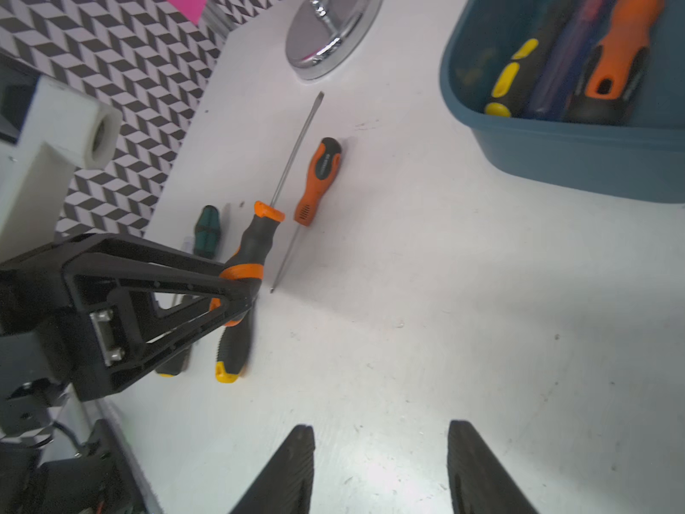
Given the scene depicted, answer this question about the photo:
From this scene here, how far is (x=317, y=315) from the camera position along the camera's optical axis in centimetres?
23.7

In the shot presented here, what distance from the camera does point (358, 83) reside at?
30.6cm

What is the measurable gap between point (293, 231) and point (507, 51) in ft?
0.690

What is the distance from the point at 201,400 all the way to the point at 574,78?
0.387 m

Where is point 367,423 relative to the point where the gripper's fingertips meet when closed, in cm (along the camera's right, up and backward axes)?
(0.7, -4.8, -9.1)

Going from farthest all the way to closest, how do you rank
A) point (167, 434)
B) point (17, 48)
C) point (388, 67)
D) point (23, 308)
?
point (17, 48) → point (167, 434) → point (388, 67) → point (23, 308)

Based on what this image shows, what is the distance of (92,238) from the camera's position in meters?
0.165

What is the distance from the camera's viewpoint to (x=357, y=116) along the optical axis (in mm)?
290

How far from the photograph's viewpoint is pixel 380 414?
0.180 metres

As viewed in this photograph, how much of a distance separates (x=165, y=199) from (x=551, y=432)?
608mm

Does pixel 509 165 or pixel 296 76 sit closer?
pixel 509 165

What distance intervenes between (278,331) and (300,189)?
13.8 cm

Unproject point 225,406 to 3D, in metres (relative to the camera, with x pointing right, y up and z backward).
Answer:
(-0.109, -0.131, -0.271)

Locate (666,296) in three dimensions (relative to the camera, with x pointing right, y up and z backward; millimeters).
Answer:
(146, -16, -121)

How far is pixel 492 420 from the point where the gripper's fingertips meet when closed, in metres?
0.090

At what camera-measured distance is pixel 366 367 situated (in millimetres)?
196

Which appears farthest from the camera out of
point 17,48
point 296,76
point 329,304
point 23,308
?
point 17,48

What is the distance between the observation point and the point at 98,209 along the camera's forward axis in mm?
550

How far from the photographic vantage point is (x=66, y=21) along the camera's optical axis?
1.643ft

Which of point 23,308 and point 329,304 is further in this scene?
point 329,304

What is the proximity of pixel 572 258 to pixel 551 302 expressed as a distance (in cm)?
2.5

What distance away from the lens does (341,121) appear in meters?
0.302

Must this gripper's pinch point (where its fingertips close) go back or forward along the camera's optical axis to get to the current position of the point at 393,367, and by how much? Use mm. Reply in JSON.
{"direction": "forward", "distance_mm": 92}

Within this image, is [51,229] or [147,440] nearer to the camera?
[51,229]

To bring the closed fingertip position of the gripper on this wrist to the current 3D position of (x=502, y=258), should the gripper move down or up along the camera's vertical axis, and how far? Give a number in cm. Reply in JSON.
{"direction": "up", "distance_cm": 5.3}

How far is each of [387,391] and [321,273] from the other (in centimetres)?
10.5

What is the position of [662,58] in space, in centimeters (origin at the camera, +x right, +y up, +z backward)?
(17.5, 10.2, -15.1)
